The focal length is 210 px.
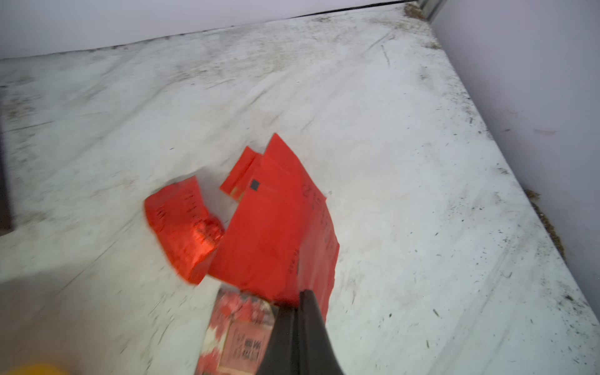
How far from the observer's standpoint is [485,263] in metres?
0.250

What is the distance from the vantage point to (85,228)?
20.8 cm

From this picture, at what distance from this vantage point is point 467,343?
222mm

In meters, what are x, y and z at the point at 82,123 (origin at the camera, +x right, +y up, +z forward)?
(-0.240, 0.062, 0.235)

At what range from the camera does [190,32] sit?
286 mm

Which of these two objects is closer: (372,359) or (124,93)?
(372,359)

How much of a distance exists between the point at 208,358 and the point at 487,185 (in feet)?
1.226

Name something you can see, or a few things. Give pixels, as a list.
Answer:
- flat red foil pouch (279,227)

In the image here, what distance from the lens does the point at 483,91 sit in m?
0.319

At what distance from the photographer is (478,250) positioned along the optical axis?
253mm

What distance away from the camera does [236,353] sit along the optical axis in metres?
0.191

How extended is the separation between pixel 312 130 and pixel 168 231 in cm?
18.8

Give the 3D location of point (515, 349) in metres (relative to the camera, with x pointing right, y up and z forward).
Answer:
(0.236, -0.167, 0.227)

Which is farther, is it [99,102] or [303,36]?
[303,36]

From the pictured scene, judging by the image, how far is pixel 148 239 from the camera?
21.2cm

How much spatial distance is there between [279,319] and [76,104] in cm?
32.3

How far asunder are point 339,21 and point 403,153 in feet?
0.712

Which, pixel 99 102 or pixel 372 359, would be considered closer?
pixel 372 359
